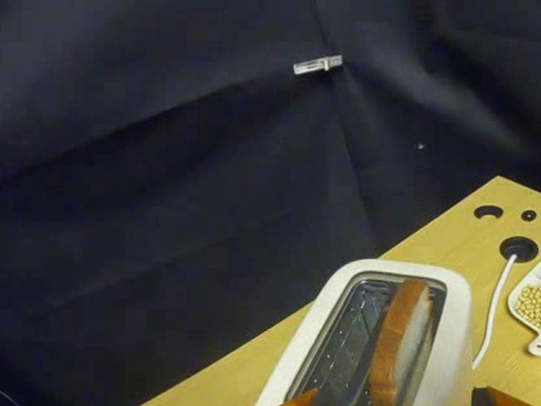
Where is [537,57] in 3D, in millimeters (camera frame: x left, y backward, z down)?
(-386, -518, -271)

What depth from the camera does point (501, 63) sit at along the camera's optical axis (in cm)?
59.1

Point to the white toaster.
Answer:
(374, 371)

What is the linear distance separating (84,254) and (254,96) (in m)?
0.49

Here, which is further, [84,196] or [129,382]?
[129,382]

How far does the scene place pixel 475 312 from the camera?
1.464ft

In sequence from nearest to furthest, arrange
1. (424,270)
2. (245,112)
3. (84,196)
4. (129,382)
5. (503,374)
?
(424,270)
(503,374)
(84,196)
(245,112)
(129,382)

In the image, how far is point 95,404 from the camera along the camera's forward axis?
0.90 metres

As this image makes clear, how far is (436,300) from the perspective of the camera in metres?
0.29

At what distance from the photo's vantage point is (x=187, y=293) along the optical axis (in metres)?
0.91

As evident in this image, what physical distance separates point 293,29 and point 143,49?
0.996 feet

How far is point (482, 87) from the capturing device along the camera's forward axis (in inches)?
26.06

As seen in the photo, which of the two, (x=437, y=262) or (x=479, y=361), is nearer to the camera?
(x=479, y=361)

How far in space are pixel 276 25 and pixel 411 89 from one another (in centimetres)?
31.8

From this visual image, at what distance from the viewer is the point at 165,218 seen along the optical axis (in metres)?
0.84

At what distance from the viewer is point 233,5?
0.71 metres

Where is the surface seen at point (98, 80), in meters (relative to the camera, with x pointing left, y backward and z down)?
(0.306, -0.651, -0.233)

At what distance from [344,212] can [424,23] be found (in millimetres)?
529
